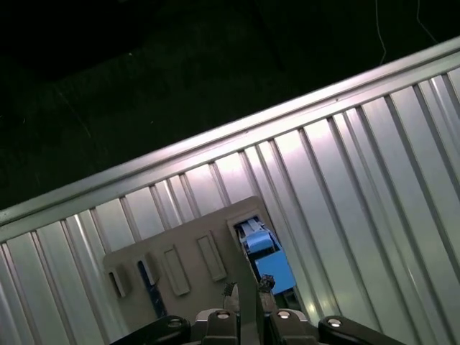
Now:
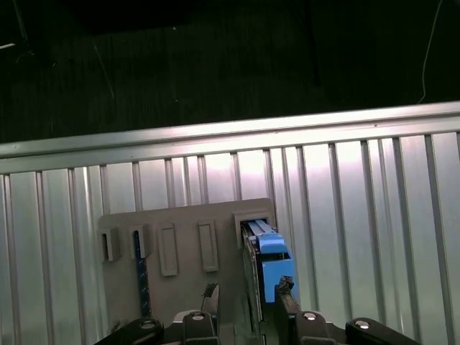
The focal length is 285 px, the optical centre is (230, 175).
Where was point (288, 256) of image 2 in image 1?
[278, 248]
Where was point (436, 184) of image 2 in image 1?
[407, 138]
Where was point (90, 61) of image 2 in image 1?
[58, 108]
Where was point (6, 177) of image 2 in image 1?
[4, 244]
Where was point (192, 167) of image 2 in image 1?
[177, 187]
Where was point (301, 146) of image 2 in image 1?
[272, 138]
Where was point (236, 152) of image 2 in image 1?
[213, 161]
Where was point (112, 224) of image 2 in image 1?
[116, 261]
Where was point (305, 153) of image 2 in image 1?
[278, 144]
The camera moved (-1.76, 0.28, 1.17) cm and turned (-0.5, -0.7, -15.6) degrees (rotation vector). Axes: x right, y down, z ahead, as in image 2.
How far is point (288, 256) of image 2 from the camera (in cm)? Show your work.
In image 1: (278, 248)
Lens distortion: small
Corrected for the turn = (278, 248) rotated by (0.5, 0.7, 15.6) degrees = (260, 256)
Disparity in x = 260 - 288 = -28 px
Pixels from centre = 260 - 230 = 30 px
Depth = (focal length × move right - pixels from centre × move ahead) / disparity = (285 × (-1.76) - 30 × 1.17) / (-28) = (-501.6 - 35.1) / (-28) = -536.7 / (-28) = 19.2 cm
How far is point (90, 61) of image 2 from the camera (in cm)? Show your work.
In image 1: (58, 108)
Lens distortion: small
Corrected for the turn = (58, 108) rotated by (0.5, 0.7, 15.6) degrees = (87, 63)
Disparity in x = 87 - 90 = -3 px, too small to triangulate
Depth by eye ≈ 114.6 cm
